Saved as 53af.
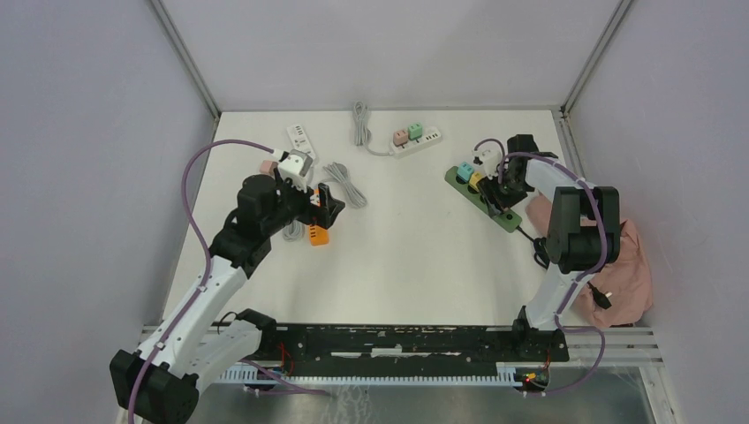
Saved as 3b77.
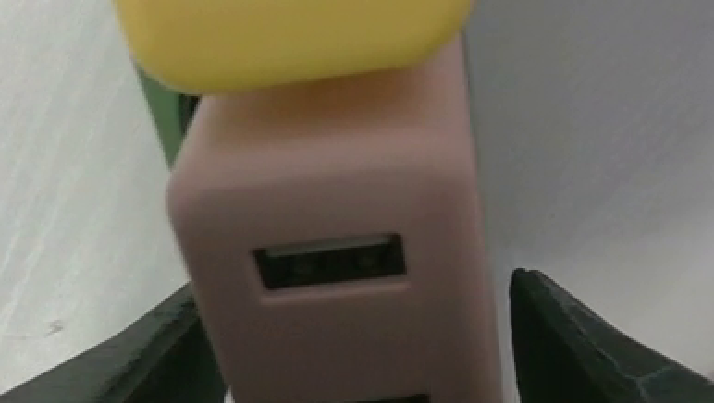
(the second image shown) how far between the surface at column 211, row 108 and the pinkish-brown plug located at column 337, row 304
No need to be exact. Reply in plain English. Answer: Around 20 millimeters.
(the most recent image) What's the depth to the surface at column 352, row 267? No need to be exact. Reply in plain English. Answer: Somewhere near 69 millimeters.
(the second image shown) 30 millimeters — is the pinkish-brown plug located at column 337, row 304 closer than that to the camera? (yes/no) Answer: No
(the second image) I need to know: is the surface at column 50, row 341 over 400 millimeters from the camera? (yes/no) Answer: No
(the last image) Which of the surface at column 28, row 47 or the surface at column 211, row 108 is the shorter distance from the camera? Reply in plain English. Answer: The surface at column 211, row 108, it seems.
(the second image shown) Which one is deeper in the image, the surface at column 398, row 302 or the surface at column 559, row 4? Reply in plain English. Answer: The surface at column 559, row 4 is further away.
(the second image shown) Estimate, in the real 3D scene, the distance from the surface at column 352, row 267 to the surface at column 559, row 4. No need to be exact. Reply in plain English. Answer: Looks like 82 millimeters.
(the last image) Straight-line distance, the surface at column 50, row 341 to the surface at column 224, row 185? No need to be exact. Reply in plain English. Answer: About 129 millimeters apart.
